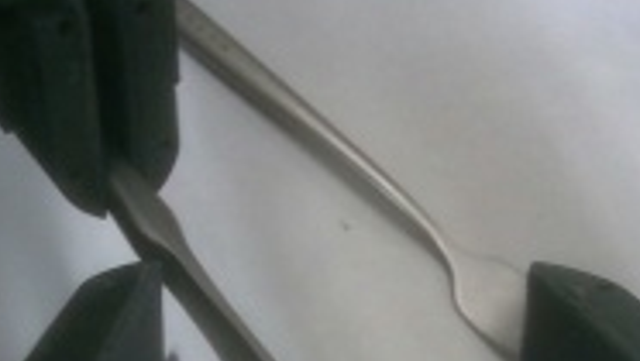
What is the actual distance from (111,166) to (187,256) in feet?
0.072

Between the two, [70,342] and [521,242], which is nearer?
[70,342]

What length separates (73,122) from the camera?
0.126m

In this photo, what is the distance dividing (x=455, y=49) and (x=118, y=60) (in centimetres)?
14.7

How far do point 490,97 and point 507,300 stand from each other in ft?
0.227

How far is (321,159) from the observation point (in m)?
0.221

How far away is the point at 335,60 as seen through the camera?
241 millimetres

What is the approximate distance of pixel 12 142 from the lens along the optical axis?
0.206 m

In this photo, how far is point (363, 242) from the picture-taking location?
20.9 cm

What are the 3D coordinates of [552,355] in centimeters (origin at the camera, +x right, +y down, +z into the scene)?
(2.8, 2.1, 9.0)

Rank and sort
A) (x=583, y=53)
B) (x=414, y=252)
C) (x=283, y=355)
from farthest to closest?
(x=583, y=53) → (x=414, y=252) → (x=283, y=355)

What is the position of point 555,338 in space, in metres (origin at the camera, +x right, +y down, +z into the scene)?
(0.028, 0.019, 0.090)

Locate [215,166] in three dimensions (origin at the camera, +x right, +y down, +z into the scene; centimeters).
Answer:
(-3.0, -0.4, 21.3)

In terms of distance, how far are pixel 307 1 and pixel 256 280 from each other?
101 millimetres

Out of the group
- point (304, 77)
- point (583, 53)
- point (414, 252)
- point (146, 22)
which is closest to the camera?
point (146, 22)

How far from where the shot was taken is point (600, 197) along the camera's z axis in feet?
0.758

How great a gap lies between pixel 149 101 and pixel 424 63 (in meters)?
0.131

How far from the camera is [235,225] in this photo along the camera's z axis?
8.07 inches

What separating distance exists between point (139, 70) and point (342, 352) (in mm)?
95

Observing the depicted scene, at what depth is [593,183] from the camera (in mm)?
233

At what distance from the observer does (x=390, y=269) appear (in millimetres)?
206

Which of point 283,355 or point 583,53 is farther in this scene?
point 583,53
